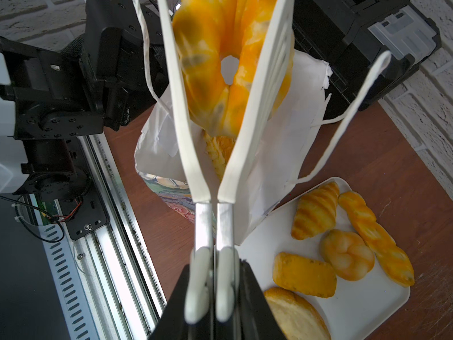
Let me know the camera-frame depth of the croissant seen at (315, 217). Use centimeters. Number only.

38.4

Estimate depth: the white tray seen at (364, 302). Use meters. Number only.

0.390

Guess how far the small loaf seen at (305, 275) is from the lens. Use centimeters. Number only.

34.8

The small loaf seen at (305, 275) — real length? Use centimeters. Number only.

11.5

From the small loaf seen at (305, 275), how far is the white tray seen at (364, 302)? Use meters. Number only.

0.164

